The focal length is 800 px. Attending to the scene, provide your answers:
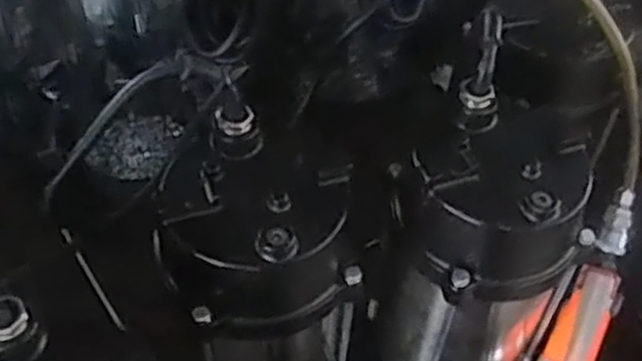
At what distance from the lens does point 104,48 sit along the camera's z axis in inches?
37.53

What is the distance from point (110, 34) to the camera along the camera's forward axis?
951mm

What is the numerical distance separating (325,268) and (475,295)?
99 millimetres

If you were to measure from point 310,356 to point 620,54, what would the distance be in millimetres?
313

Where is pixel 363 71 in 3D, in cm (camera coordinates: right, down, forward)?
(5.8, -14.7, 108.1)

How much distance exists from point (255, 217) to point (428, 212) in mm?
109

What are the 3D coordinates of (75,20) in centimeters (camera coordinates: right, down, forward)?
(-26.6, -17.3, 87.8)

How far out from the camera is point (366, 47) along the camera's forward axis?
103.0 cm

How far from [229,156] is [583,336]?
30.7cm

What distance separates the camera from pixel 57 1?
2.777 feet

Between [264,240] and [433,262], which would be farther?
[433,262]

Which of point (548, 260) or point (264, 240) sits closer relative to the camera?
point (264, 240)

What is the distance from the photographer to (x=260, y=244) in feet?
1.440

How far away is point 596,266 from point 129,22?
59.6 cm

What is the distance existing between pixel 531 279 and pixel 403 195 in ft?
0.324

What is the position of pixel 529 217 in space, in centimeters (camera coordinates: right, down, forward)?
(12.3, 2.2, 46.7)

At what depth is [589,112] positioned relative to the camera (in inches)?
23.60

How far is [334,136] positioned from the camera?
3.380 feet

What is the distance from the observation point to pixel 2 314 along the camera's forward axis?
14.75 inches

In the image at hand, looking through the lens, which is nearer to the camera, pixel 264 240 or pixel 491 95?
pixel 264 240

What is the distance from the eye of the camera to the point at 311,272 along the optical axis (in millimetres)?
475
